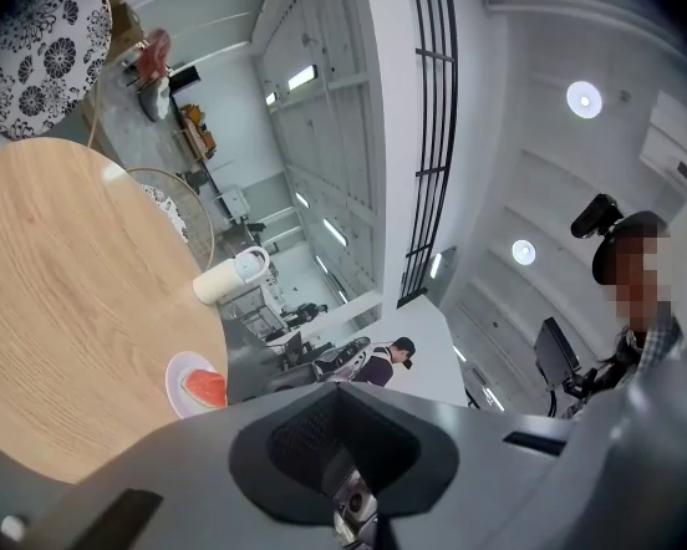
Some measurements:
Operator: What's the camera depth reading for the slice at (x=205, y=387)? Report lengths in m. Return JSON.
Robot: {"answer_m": 0.23}
Operator: Is it more than 4 meters from the camera to the point at (x=425, y=191)? Return JSON.
Robot: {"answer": false}
Operator: The point at (x=284, y=319) closer than the point at (x=397, y=312)? Return JSON.
Robot: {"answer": true}
Operator: How far back from the lens is the point at (x=306, y=139)? Report lengths in m. Return JSON.
Robot: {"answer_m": 3.67}
Operator: Which is farther away in this picture, the point at (x=408, y=255) or the point at (x=454, y=153)? Return JSON.
Robot: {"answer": "point at (x=408, y=255)"}
Operator: Distance, the slice at (x=205, y=387) to the point at (x=284, y=319)? Report lengths in m. Return JSON.
Robot: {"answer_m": 2.90}
